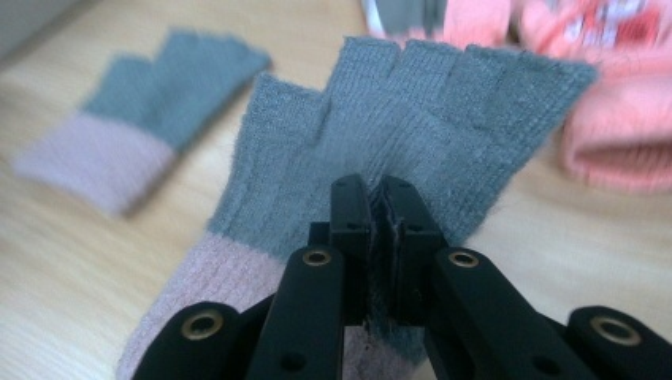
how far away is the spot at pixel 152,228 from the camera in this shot 19.9 cm
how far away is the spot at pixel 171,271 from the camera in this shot 18.5 cm
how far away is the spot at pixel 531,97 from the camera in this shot 9.7 cm
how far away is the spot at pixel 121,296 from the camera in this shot 17.9 cm
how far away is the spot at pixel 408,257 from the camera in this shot 7.6 cm
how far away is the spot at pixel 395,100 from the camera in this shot 12.5 cm
